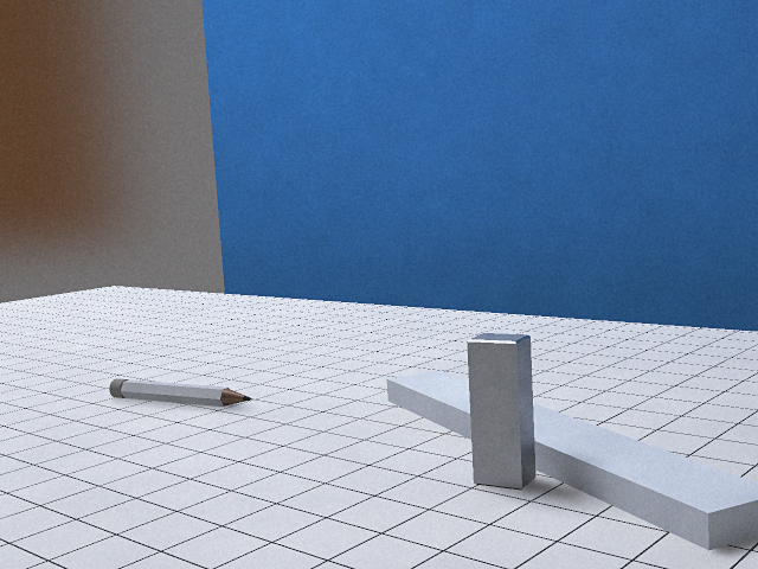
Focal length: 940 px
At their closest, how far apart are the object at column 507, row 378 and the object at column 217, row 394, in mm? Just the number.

166

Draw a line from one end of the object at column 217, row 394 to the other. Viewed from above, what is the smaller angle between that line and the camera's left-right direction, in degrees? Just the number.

28

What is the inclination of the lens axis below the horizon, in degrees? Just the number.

7

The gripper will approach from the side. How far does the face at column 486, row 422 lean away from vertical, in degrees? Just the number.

0

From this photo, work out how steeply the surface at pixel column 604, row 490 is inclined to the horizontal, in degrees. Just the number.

90

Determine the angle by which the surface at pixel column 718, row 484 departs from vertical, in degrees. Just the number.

90

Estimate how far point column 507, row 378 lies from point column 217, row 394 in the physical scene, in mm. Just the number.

205

